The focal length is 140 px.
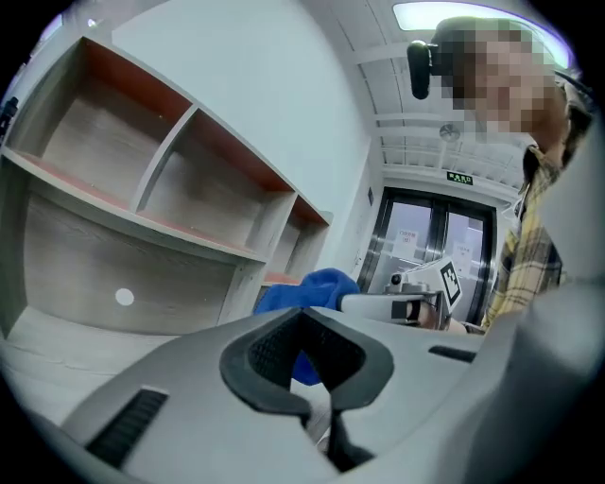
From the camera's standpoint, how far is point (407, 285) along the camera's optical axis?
0.17 m

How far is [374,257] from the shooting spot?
2.07 meters

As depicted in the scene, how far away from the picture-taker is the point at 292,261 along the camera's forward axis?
64.8 centimetres

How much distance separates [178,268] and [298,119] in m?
0.68

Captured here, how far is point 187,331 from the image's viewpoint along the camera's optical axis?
0.34 meters

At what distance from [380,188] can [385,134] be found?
31.98 inches

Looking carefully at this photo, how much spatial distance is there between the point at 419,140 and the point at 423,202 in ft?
3.27

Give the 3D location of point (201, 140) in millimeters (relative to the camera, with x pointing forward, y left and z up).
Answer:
(260, 240, 241)

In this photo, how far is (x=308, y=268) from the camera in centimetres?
59.2

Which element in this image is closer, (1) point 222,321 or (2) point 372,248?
(1) point 222,321

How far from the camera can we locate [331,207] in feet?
2.83

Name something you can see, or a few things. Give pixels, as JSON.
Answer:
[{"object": "cloth", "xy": [318, 286]}]

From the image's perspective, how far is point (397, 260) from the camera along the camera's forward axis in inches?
74.36

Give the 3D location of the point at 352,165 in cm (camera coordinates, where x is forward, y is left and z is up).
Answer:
(97.6, -37.9, 56.4)

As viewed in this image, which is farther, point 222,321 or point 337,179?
point 337,179

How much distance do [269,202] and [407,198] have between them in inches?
98.20

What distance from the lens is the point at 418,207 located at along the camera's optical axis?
6.192 feet

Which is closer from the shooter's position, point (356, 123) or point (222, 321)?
point (222, 321)
